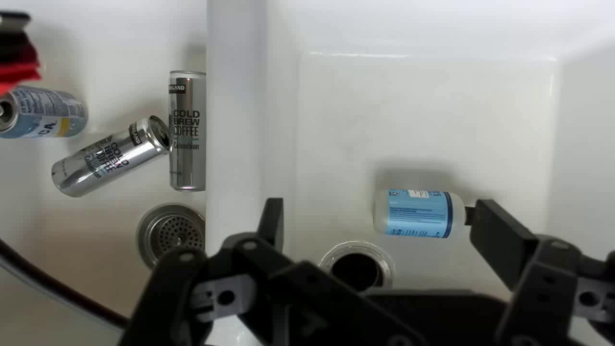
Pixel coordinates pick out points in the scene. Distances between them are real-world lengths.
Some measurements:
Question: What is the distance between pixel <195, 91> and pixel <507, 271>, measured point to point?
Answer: 43.2 centimeters.

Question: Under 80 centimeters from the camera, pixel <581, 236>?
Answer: Yes.

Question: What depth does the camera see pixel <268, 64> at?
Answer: 33.3 centimeters.

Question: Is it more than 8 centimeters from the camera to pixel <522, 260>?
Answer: Yes.

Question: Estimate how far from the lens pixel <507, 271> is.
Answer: 13.2 centimeters.

